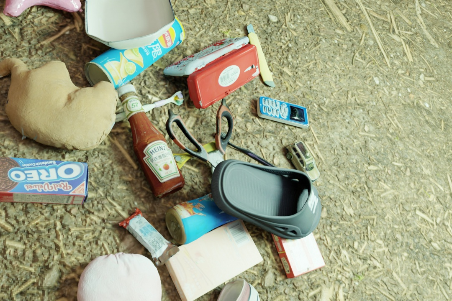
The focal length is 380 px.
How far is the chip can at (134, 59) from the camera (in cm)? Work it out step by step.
Edge pixels: (88, 82), (183, 30)
True size across the view ≈ 20.7 cm
Apparent size = √((183 - 88)² + (82 - 30)²) = 108 px
Depth = focal length × true size / apparent size = 380 × 20.7 / 108 = 72.8 cm
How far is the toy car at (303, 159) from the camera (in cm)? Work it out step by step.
Edge pixels: (290, 144), (317, 178)
True size across the view ≈ 9.1 cm
Apparent size = √((317 - 290)² + (178 - 144)²) = 43 px
Depth = focal length × true size / apparent size = 380 × 9.1 / 43 = 80.4 cm
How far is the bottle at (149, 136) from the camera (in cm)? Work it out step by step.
Edge pixels: (122, 85), (171, 192)
True size across the view ≈ 20.4 cm
Apparent size = √((171 - 122)² + (192 - 85)²) = 118 px
Depth = focal length × true size / apparent size = 380 × 20.4 / 118 = 65.7 cm
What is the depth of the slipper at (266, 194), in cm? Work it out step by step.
Edge pixels: (211, 189), (321, 207)
True size across the view ≈ 18.6 cm
Apparent size = √((321 - 211)² + (207 - 189)²) = 111 px
Depth = focal length × true size / apparent size = 380 × 18.6 / 111 = 63.7 cm
